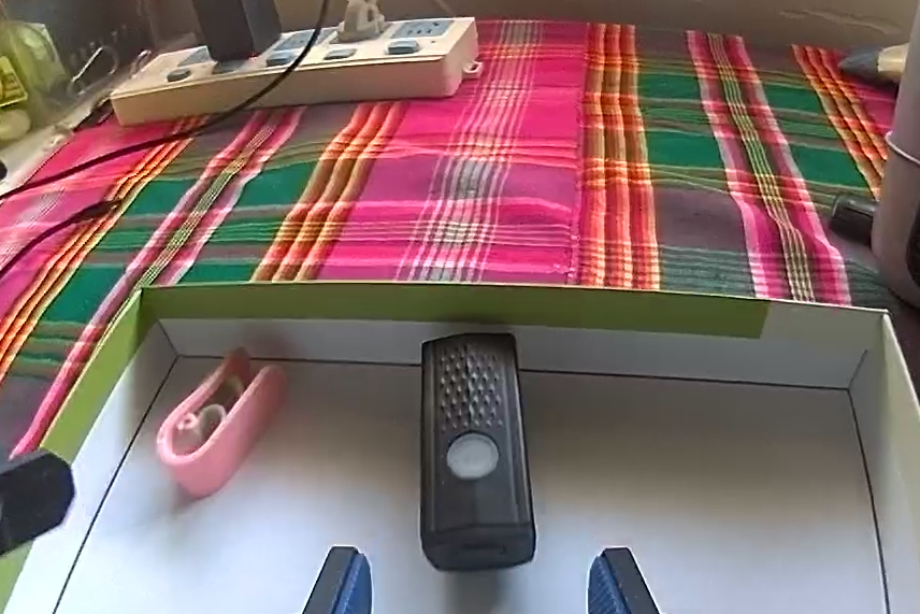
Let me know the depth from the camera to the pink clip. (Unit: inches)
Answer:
About 7.7 inches.
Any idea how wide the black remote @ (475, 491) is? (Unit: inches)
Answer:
About 1.0 inches.
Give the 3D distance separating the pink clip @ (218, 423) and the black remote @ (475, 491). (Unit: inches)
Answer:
About 3.5 inches.
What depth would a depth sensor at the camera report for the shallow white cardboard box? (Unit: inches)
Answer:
About 7.0 inches.
